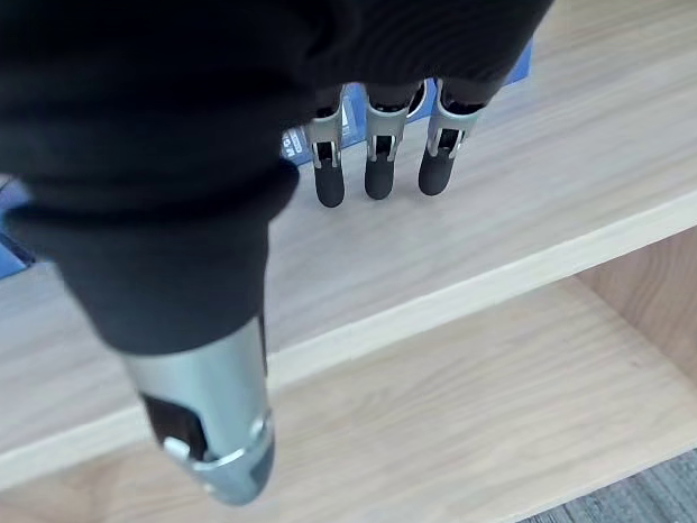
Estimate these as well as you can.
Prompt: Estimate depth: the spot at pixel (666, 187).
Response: ~13.2 cm

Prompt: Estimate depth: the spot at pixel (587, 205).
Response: ~13.4 cm

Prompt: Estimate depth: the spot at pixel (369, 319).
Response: ~12.5 cm

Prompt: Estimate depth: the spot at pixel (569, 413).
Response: ~42.2 cm

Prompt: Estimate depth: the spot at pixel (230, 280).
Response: ~6.0 cm

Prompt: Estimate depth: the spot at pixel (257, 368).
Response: ~7.7 cm

